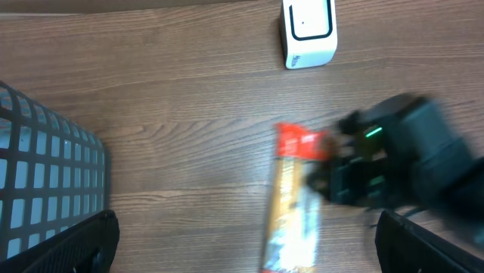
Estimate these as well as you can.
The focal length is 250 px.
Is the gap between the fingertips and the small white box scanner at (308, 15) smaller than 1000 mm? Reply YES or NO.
YES.
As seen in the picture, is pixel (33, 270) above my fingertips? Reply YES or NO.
NO.
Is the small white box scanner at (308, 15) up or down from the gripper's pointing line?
Up.
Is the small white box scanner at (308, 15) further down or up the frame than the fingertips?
Up.
